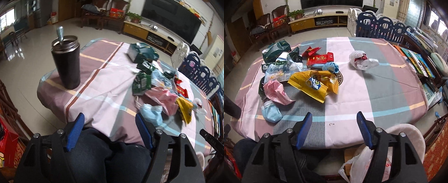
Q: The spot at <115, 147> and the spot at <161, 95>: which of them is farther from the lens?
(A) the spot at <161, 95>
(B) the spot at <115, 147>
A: A
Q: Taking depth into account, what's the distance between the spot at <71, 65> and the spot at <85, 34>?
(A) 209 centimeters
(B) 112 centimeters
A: A
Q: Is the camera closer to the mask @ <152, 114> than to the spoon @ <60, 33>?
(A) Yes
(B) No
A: B
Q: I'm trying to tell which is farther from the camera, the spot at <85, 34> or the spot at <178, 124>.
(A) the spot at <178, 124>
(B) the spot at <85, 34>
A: B
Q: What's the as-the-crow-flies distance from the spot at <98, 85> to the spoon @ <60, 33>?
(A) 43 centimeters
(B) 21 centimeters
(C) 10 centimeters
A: B
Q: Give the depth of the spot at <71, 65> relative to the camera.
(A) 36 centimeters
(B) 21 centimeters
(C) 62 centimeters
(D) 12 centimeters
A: B
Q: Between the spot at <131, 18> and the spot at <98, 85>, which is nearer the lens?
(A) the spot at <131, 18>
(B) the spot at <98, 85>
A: B
